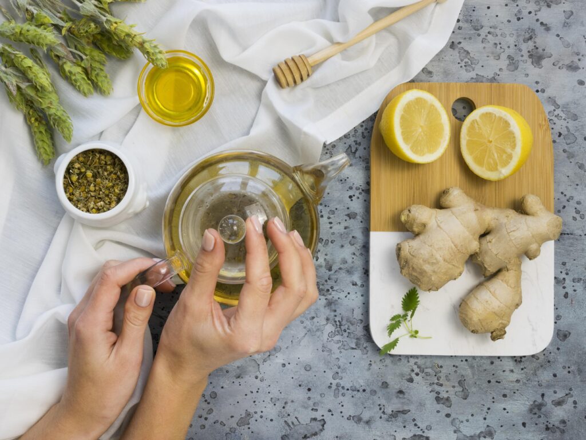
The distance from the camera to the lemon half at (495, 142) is 67.9 centimetres.
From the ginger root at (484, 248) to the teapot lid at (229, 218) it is 21.9 centimetres.
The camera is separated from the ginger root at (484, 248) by 67.8 centimetres.
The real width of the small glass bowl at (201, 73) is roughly 6.3 centimetres.
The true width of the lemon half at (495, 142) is 6.1 centimetres.
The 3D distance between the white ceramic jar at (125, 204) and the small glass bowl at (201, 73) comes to 13.2 centimetres.
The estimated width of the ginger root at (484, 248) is 11.7 centimetres.
